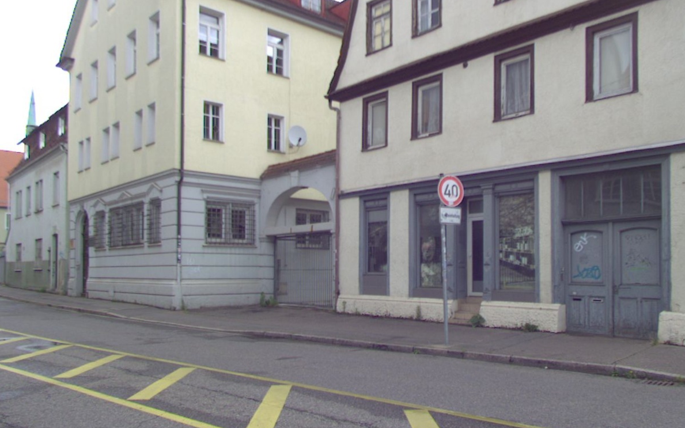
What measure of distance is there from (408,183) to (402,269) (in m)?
2.26

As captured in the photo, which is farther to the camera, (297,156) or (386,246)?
(297,156)

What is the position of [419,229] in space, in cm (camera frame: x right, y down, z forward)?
(209, 42, 1549)

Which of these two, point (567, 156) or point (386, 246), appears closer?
point (567, 156)

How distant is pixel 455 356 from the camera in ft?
32.9

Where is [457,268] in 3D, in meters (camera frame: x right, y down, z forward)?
(2.89, 1.33, 14.33)

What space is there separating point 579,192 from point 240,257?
11970 millimetres

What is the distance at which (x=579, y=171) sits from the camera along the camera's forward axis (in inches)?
472

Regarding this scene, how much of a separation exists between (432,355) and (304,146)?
13.4 meters

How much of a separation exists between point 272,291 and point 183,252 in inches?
141

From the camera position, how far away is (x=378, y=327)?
13776mm

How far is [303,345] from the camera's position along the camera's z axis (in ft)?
37.9

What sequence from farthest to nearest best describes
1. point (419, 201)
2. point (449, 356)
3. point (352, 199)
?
1. point (352, 199)
2. point (419, 201)
3. point (449, 356)

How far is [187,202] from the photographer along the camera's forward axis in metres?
19.6

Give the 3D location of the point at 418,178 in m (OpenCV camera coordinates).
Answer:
(2.03, -0.92, 15.37)

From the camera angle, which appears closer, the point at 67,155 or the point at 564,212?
the point at 564,212

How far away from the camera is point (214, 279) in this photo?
20.0 metres

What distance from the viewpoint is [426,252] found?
1530cm

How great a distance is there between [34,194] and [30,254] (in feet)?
11.4

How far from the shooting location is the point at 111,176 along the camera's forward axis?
928 inches

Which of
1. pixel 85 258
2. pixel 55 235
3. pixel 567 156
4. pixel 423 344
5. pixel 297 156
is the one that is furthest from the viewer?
pixel 55 235

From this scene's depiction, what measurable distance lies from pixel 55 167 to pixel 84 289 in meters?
7.27

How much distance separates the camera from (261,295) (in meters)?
20.5
